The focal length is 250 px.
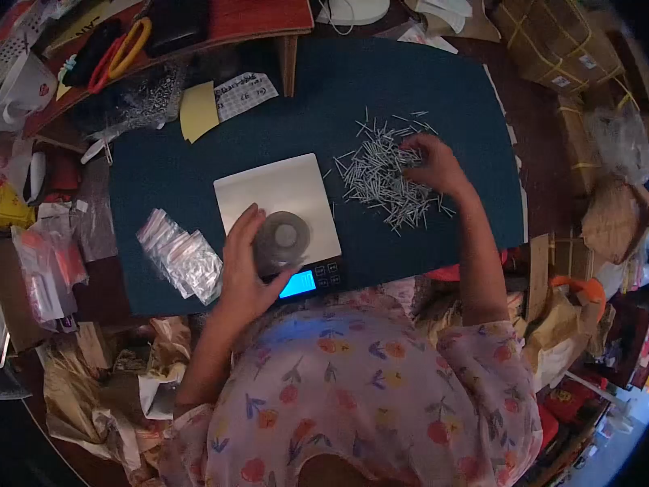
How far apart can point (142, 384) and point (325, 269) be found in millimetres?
589

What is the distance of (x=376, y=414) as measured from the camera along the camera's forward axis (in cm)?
18.2

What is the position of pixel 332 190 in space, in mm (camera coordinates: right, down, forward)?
(13, -85, 397)

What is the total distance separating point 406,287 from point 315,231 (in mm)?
251

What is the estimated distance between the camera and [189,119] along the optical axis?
34.3 centimetres

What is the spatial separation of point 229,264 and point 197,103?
0.293 meters

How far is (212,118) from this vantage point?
34.4 cm

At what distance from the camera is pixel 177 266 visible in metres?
0.368

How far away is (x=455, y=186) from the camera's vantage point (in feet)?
1.044

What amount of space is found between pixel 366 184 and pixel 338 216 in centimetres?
6.9

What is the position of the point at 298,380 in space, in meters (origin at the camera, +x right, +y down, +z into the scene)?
(-0.024, 0.135, 0.219)

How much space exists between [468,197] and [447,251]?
15.4cm

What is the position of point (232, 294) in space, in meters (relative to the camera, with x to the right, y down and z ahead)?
(-0.111, 0.063, 0.285)

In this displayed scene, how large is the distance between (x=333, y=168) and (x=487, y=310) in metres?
0.336

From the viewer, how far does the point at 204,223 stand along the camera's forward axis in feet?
1.212

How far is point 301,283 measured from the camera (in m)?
0.385

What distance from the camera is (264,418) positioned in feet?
0.607

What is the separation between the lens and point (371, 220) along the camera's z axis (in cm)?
40.8
